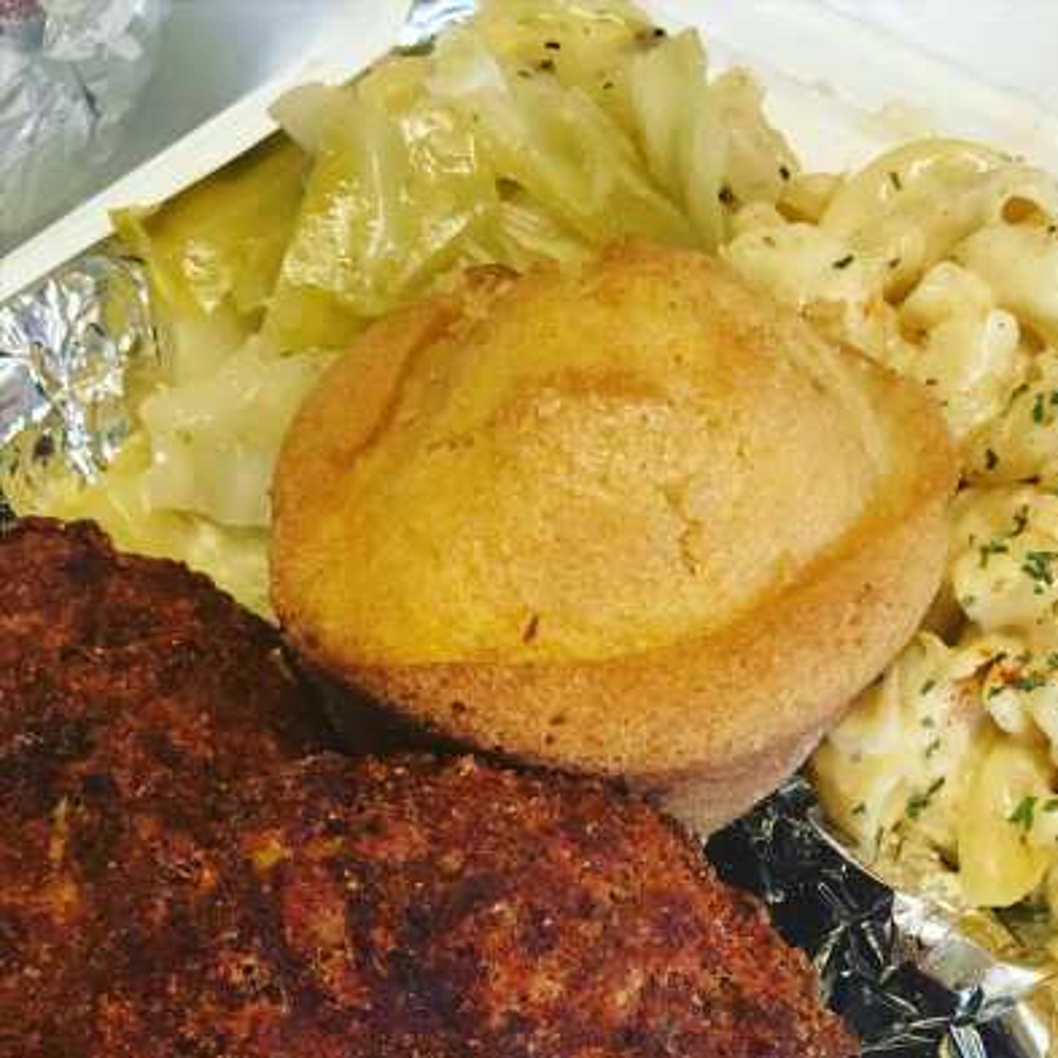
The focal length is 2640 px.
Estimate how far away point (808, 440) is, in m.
0.293
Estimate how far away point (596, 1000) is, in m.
0.270
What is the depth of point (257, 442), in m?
0.345
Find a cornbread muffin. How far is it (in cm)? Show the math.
Position in the image: (612, 526)
Opposite edges: (278, 499), (940, 547)
Size in the image = sqrt((940 - 278)**2 + (547 - 499)**2) = 664 px
Physical size ~ 7.3 cm
Distance = focal length * physical size / size in the image = 2640 * 7.3 / 664 = 29.0 cm
